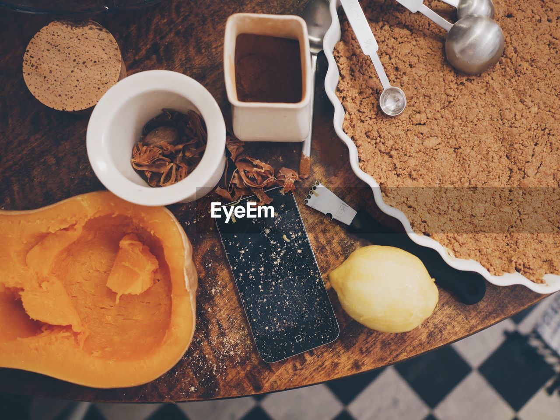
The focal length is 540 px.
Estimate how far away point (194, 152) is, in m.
0.38
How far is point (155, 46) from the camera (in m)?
0.41
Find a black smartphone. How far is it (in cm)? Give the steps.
Position in the image: (277, 277)
Edge pixels: (250, 197), (302, 351)
Span in the image = √((302 − 250)² + (351 − 197)²) = 163 px
True span ≈ 12.3 cm
Depth = focal length × true span ÷ span in the image = 540 × 12.3 ÷ 163 = 40.7 cm
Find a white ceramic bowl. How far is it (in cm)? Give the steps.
Position in the image: (129, 126)
Edge pixels: (88, 128), (224, 144)
Span in the image = √((224 − 88)² + (144 − 128)²) = 137 px
True span ≈ 8.7 cm
Depth = focal length × true span ÷ span in the image = 540 × 8.7 ÷ 137 = 34.3 cm
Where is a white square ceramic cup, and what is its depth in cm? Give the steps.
Position in the image: (268, 112)
Edge pixels: (261, 15), (274, 140)
Span in the image = √((274 − 261)² + (140 − 15)²) = 126 px
True span ≈ 8.2 cm
Depth = focal length × true span ÷ span in the image = 540 × 8.2 ÷ 126 = 35.1 cm
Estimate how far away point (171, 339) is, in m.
0.35
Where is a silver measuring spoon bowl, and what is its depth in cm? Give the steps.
Position in the image: (474, 44)
Edge pixels: (452, 65), (496, 23)
Span in the image = √((496 − 452)² + (65 − 23)²) = 61 px
True span ≈ 4.3 cm
Depth = focal length × true span ÷ span in the image = 540 × 4.3 ÷ 61 = 38.1 cm
